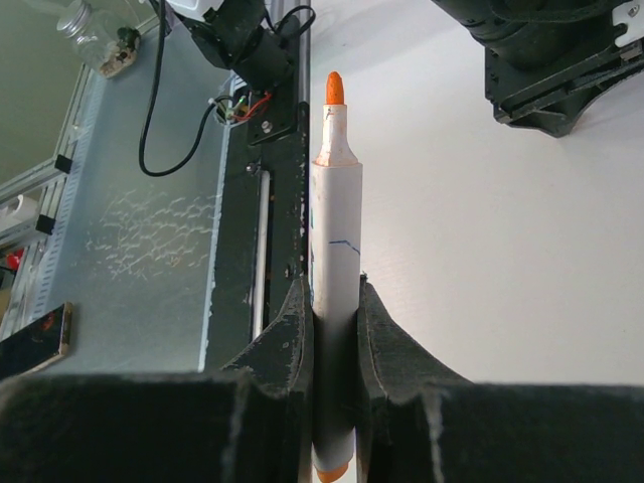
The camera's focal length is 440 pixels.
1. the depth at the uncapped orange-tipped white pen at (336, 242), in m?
0.101 meters.
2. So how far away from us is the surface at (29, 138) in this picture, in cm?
I'd say 158.6 centimeters.
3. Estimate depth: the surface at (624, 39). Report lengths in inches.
Roughly 8.7 inches.
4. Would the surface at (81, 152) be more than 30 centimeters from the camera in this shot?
yes
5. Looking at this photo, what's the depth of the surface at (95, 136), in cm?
Close to 79.3 centimeters.
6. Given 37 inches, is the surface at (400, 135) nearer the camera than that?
yes
